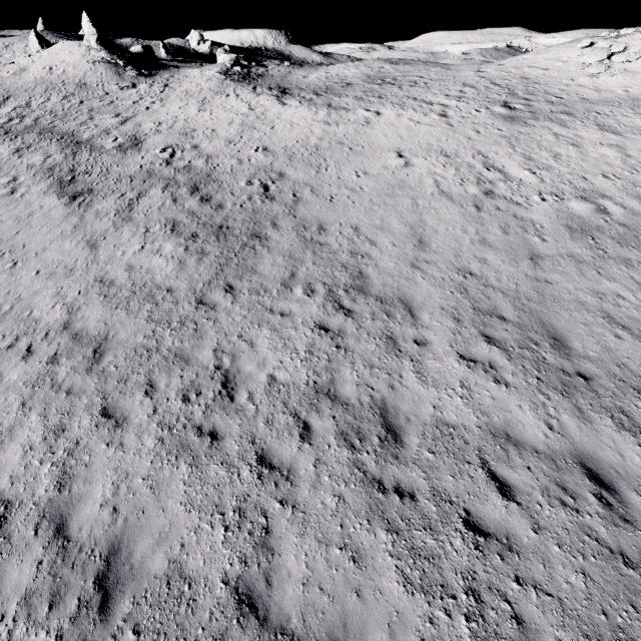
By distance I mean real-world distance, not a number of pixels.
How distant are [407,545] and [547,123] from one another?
2553cm

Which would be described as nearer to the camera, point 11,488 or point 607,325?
point 11,488

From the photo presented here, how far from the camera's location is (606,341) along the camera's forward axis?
905cm

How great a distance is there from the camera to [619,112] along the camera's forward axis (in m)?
20.2

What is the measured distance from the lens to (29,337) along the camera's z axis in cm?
952

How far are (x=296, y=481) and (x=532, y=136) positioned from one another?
2342 centimetres

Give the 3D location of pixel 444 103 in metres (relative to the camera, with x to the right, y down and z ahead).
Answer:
(9.38, -16.44, 24.30)

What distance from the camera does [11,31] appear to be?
51.5 m

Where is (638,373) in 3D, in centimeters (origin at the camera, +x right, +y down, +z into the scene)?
(815, 135, 822)

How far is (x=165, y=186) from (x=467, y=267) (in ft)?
48.6

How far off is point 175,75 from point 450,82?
2878 centimetres

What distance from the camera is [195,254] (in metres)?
12.2

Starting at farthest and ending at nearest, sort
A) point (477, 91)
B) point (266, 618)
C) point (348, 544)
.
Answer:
point (477, 91)
point (348, 544)
point (266, 618)

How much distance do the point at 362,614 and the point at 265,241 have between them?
11378 millimetres

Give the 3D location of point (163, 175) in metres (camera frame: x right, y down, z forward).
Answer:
(-8.41, -7.76, 17.19)

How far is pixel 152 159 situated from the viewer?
18750 millimetres

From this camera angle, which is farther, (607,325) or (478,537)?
(607,325)

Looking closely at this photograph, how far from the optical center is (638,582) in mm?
5160

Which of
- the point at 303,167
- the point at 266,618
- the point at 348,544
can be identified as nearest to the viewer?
the point at 266,618

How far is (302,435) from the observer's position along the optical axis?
715cm

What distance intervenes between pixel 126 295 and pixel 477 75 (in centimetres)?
3516

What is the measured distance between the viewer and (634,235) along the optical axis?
41.6 ft

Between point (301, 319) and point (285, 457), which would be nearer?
point (285, 457)
